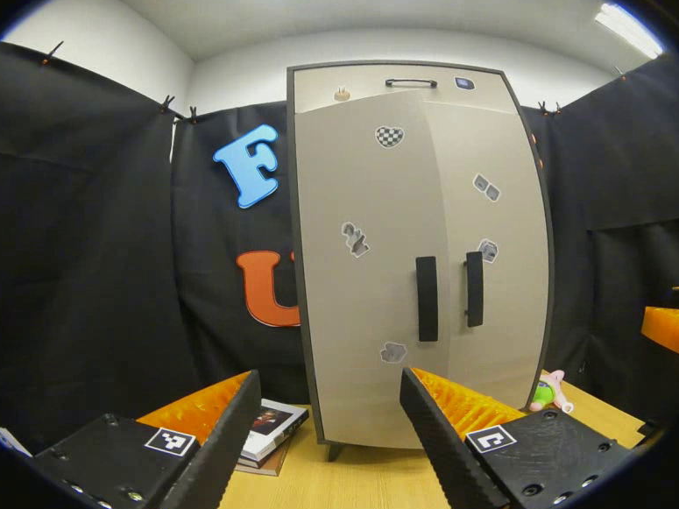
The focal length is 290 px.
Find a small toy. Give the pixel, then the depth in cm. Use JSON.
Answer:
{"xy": [548, 391], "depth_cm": 53.0}

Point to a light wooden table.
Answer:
(356, 503)

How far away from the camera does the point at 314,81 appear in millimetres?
478

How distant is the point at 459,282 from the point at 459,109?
12.58 inches

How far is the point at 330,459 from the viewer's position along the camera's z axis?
52.1cm

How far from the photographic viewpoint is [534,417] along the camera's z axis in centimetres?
6.5

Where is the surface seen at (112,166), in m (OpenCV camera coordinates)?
(-0.716, -0.311, 0.626)

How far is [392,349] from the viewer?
41.7 centimetres

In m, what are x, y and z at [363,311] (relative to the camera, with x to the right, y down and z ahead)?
(0.037, 0.102, 0.430)

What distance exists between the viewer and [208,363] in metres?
0.921

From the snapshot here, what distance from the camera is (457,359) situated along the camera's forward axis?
40.3 centimetres

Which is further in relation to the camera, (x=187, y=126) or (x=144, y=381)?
(x=187, y=126)

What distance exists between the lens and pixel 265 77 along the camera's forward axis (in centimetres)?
136.2

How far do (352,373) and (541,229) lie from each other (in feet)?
1.503

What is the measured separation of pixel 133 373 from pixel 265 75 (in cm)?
184.9

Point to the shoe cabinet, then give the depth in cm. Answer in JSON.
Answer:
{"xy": [421, 258], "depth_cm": 37.7}

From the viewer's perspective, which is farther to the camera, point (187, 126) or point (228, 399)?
point (187, 126)

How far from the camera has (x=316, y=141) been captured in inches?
17.18

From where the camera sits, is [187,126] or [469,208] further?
[187,126]

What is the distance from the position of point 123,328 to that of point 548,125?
1.895 metres
